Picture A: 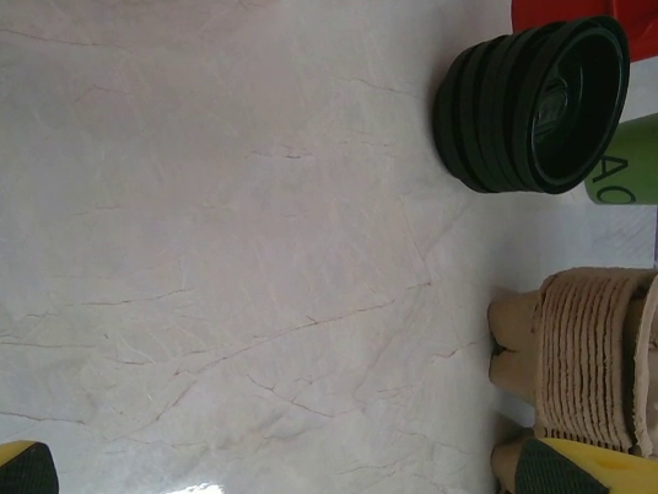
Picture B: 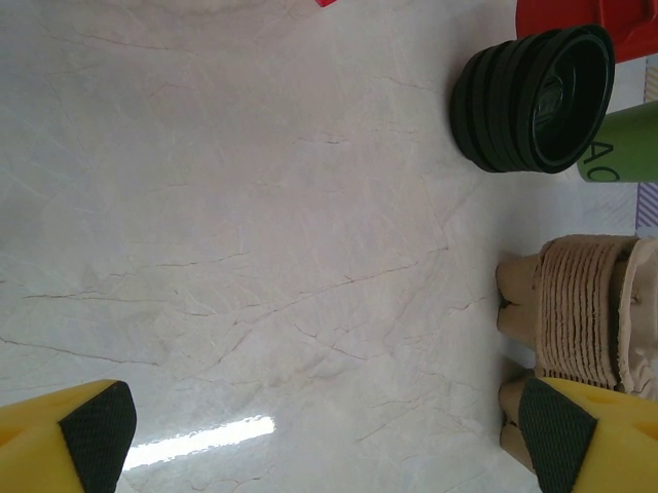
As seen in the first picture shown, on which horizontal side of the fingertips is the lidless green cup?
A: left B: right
B
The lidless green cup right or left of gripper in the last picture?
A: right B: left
A
